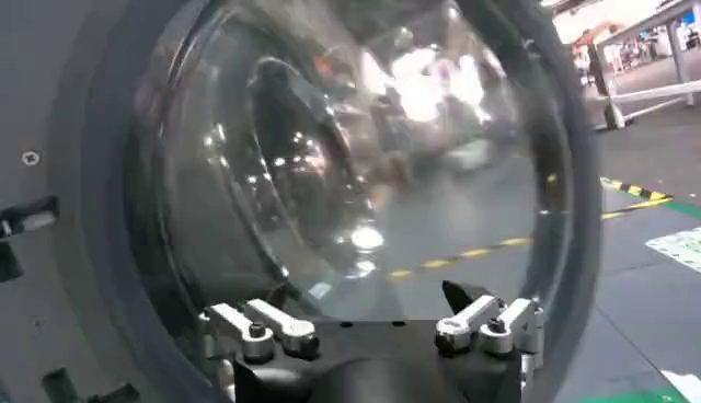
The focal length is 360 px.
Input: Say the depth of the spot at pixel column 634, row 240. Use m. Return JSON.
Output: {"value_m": 1.187}
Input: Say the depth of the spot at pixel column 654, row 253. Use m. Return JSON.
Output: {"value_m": 1.073}
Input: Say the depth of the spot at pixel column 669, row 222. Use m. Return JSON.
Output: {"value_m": 1.223}
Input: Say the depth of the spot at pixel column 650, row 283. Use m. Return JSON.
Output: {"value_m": 0.947}
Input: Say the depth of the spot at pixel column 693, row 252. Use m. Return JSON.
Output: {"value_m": 1.014}
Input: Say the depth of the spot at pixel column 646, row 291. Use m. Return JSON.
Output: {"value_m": 0.915}
